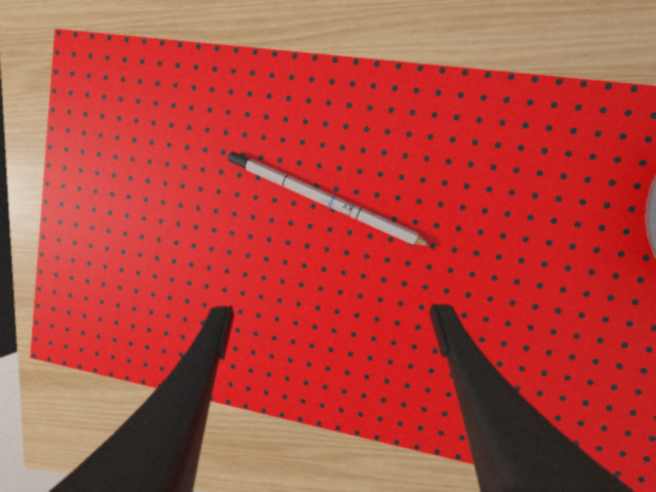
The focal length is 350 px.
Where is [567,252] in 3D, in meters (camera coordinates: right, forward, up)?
(0.139, 0.205, -0.004)

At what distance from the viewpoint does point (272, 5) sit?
0.725ft

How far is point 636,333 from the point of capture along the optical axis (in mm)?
203

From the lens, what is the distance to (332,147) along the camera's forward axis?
0.723ft

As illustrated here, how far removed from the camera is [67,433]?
0.267 meters

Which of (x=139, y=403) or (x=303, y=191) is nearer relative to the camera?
(x=303, y=191)

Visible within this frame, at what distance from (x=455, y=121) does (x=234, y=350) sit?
203mm

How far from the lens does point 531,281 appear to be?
0.686 ft

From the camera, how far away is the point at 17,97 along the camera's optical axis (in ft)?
0.827

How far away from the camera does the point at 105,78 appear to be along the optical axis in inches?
9.43

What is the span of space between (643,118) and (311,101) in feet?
0.614

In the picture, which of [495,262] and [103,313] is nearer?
[495,262]

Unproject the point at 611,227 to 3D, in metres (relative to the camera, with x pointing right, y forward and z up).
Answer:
(0.161, 0.201, 0.011)

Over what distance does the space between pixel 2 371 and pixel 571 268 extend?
1.675 meters

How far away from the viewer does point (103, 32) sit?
9.40 inches

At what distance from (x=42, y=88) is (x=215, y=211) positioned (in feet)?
0.507
